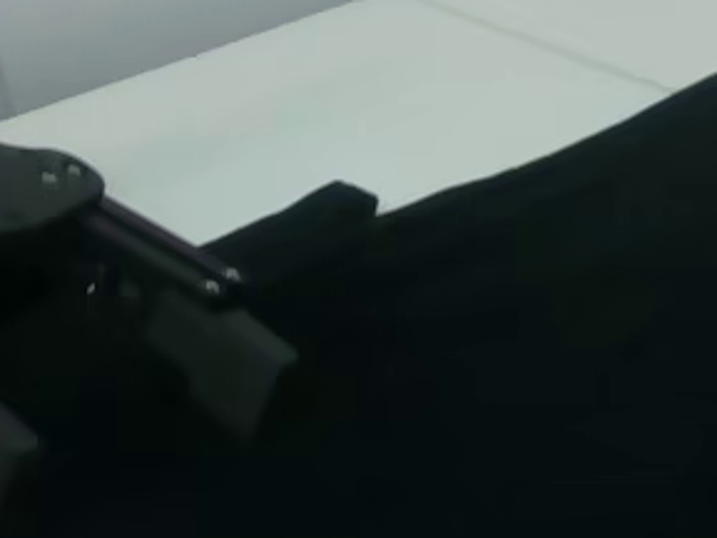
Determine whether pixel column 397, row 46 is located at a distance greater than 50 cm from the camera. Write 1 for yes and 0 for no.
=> 1
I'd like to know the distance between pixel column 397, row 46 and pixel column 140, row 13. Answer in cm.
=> 16
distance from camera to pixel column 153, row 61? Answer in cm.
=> 85
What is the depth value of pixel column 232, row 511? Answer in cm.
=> 43
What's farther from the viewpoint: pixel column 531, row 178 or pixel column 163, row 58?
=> pixel column 163, row 58
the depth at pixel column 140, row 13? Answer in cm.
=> 83
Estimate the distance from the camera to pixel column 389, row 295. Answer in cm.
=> 52
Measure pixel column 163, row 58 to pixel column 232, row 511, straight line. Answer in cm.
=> 46
